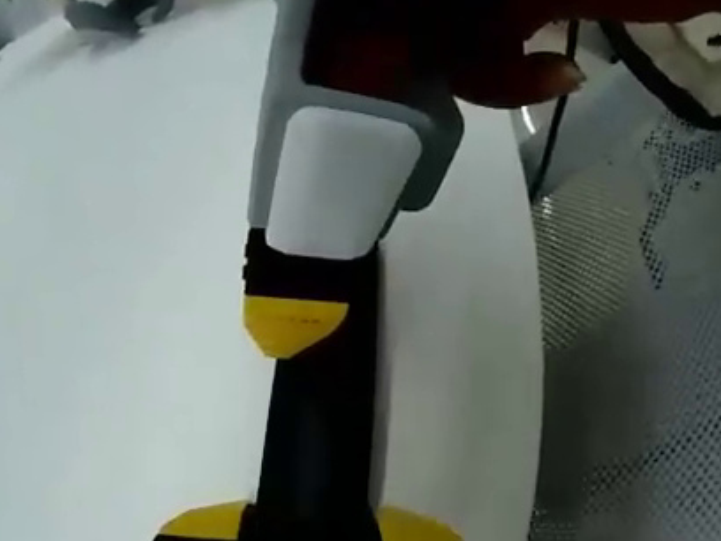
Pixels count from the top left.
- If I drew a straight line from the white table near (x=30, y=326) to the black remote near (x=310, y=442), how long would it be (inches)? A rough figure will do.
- 6 inches
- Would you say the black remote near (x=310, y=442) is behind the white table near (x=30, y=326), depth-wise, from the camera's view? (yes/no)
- No
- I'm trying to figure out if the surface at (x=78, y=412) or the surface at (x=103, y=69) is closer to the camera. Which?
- The surface at (x=78, y=412)
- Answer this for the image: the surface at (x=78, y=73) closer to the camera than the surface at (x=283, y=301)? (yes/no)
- No
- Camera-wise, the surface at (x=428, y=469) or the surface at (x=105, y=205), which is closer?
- The surface at (x=428, y=469)
